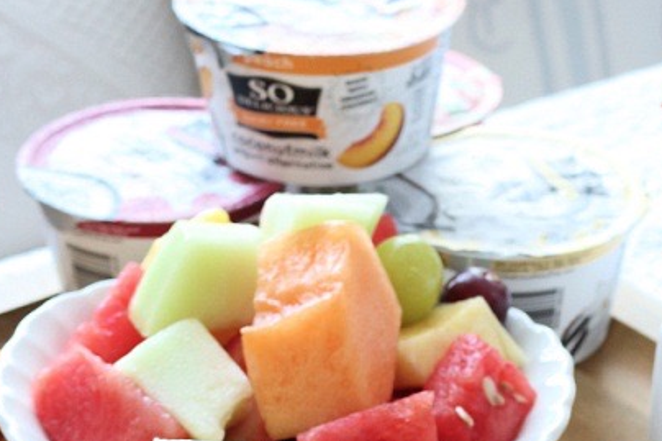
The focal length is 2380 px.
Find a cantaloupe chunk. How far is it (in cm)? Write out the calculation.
Location: (321, 328)
Endpoints: (299, 433), (335, 220)
Size in pixels = √((335 - 299)² + (433 - 220)²) = 216 px
Actual size ≈ 6.1 cm
Depth = focal length × actual size / size in pixels = 2380 × 6.1 / 216 = 67.2 cm
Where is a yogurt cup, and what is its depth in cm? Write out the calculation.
Location: (321, 58)
Endpoints: (190, 41), (438, 76)
Size in pixels = √((438 - 190)² + (76 - 41)²) = 250 px
Actual size ≈ 8.1 cm
Depth = focal length × actual size / size in pixels = 2380 × 8.1 / 250 = 77.1 cm
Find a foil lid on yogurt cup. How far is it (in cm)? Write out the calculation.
Location: (321, 4)
Endpoints: (172, 4), (462, 4)
Size in pixels = 462 - 172 = 290 px
Actual size ≈ 9.5 cm
Depth = focal length × actual size / size in pixels = 2380 × 9.5 / 290 = 78.0 cm
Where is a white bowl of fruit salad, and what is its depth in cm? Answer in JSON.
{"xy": [279, 394], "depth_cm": 66.9}
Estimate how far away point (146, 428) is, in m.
0.67
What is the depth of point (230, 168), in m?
0.79
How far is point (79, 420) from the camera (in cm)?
68.1
